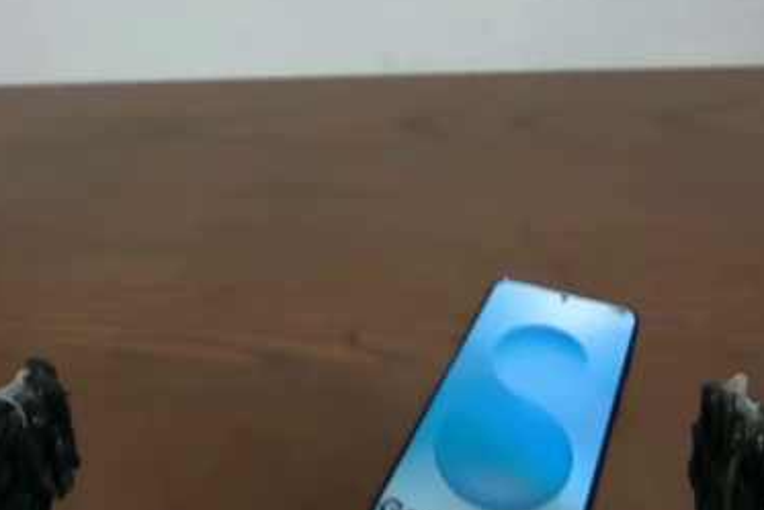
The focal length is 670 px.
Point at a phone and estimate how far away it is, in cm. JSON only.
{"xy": [486, 496], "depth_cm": 25.0}
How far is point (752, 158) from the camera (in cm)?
45.7
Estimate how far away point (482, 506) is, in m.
0.247
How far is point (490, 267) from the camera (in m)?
0.378
